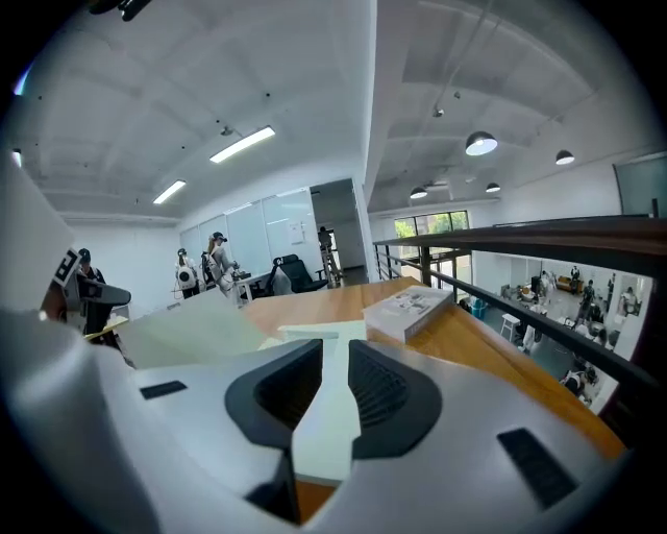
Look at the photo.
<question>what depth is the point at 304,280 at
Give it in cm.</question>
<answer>276.5</answer>
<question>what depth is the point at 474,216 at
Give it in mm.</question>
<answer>4611</answer>
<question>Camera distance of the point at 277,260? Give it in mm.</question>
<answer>2843</answer>
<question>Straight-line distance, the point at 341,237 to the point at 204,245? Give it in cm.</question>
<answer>428.1</answer>
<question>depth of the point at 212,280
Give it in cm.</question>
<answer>202.9</answer>
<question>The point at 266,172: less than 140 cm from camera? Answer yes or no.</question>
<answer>No.</answer>
